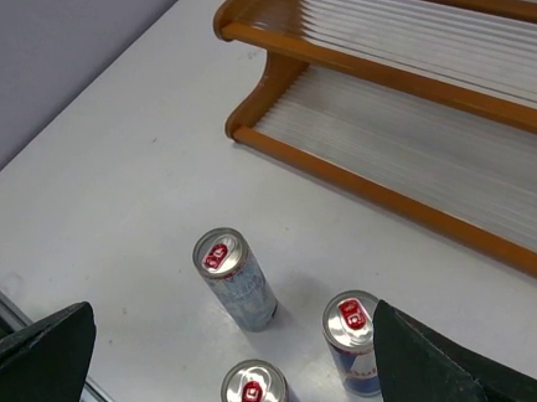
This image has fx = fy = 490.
Please say distance from gripper finger tip until the slim can at (350,313). Answer in cm. Just the number.
24.7
